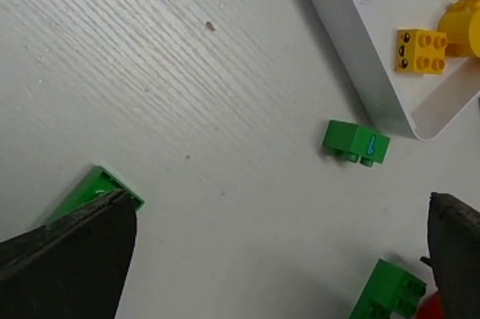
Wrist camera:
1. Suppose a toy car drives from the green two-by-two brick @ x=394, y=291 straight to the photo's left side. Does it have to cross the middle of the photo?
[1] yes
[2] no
[1] yes
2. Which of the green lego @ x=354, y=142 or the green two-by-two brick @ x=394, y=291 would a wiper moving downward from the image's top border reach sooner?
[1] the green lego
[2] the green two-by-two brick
[1] the green lego
